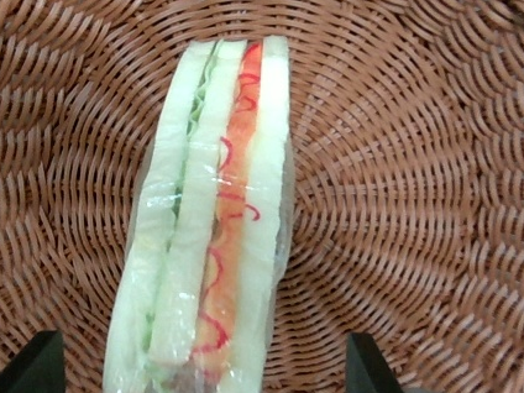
Please say distance from gripper finger tip until the sandwich located at (x=205, y=236). Answer in millimetres.
Answer: 37 millimeters
